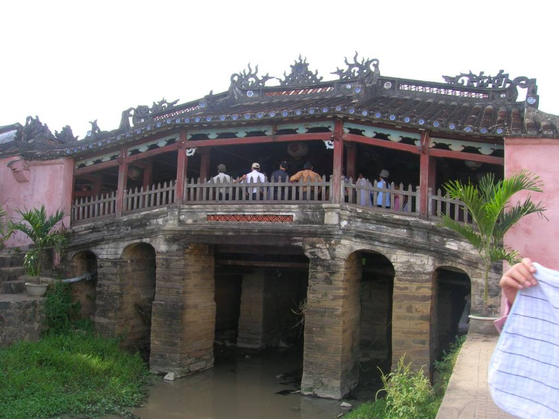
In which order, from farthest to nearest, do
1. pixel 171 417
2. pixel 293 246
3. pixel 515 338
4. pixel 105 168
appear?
pixel 105 168, pixel 293 246, pixel 171 417, pixel 515 338

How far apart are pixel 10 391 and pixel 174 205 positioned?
15.5 ft

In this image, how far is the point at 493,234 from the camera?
7.78 meters

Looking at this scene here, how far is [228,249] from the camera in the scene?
12.0 meters

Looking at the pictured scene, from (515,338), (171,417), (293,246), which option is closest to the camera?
(515,338)

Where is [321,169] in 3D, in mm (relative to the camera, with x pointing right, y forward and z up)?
(1221, 14297, 1158)

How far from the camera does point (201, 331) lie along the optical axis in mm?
11453

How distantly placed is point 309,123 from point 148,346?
6.94 m

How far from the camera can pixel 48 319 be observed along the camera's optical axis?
1166 centimetres

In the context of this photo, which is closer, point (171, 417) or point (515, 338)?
point (515, 338)

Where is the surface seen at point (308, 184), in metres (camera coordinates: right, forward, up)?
(0.57, 9.90, 0.50)

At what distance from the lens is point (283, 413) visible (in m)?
9.10

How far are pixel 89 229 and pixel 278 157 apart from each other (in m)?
5.45

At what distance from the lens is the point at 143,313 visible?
12.4 m

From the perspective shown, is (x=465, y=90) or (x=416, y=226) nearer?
(x=416, y=226)

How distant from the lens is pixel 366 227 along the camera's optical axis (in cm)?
955

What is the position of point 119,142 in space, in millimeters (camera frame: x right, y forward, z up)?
(-3908, 12086, 1631)

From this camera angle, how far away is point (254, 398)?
10055 millimetres

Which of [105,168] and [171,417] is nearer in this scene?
[171,417]

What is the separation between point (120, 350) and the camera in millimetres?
11539

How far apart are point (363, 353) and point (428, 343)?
4.56 metres

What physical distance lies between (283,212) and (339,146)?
1.75 m

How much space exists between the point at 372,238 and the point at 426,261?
107 cm
